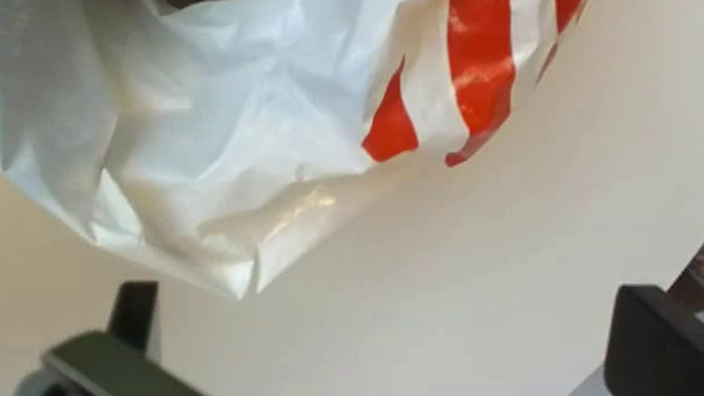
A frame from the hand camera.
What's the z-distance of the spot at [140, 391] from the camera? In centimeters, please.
The estimated depth of the spot at [140, 391] from the camera is 10.6 cm.
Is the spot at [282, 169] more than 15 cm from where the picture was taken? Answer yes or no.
yes
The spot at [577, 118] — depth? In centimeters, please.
The camera sees the spot at [577, 118] at a depth of 54.3 cm.
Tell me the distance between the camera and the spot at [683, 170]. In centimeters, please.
The depth at the spot at [683, 170] is 60.9 cm.
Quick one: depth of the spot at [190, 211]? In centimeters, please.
Measured from the camera, the spot at [190, 211] is 29.7 cm away.
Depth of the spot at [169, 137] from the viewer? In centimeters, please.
From the lens, the spot at [169, 137] is about 30.4 cm away.
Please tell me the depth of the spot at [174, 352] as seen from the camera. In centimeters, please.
The camera is separated from the spot at [174, 352] by 51.7 cm.
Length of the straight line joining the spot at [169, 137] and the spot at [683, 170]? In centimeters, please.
The actual distance between the spot at [169, 137] and the spot at [683, 170] is close to 42.0 cm.
